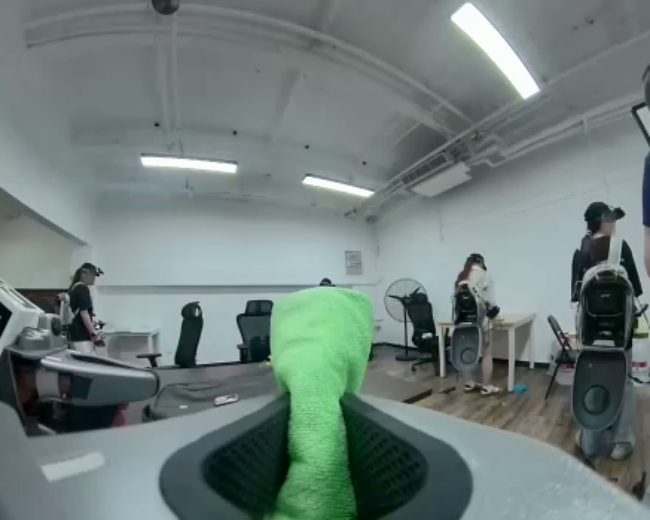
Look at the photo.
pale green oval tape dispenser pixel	Not in the image.
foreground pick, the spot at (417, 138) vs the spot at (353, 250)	The spot at (417, 138).
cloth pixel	(317, 431)
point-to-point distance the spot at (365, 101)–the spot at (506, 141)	2.0 m.
